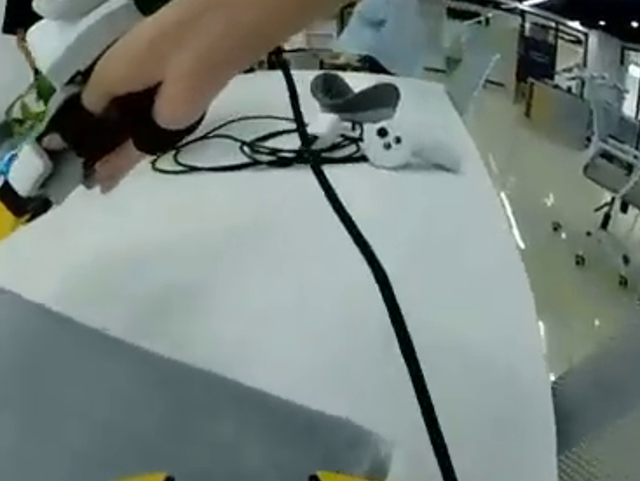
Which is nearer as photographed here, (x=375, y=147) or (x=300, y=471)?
(x=300, y=471)

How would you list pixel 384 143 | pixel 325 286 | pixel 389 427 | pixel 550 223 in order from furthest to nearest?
1. pixel 550 223
2. pixel 384 143
3. pixel 325 286
4. pixel 389 427

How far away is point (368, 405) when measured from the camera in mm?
183

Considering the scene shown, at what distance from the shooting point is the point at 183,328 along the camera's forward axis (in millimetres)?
223

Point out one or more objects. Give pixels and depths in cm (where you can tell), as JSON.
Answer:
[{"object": "white table", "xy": [234, 251], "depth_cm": 30.0}, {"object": "white controller", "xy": [403, 152], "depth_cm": 45.9}, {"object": "black cable", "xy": [393, 311]}, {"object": "grey towel", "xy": [42, 460], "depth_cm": 12.8}]

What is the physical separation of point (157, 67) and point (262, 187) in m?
0.26

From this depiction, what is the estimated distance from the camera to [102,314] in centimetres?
23.0

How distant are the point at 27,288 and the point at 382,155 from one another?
427 mm

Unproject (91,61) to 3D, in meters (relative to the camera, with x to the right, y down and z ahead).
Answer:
(-0.120, -0.109, 0.163)

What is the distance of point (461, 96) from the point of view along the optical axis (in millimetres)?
1013

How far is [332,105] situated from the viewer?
60.7 cm

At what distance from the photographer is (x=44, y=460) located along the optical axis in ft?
0.42

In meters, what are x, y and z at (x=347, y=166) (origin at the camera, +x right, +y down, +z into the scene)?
(0.037, -0.096, 0.472)

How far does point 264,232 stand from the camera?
327mm

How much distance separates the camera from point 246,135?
1.935ft

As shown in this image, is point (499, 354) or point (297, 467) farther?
point (499, 354)

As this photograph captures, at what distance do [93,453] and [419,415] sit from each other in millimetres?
176

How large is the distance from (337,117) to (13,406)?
504 mm
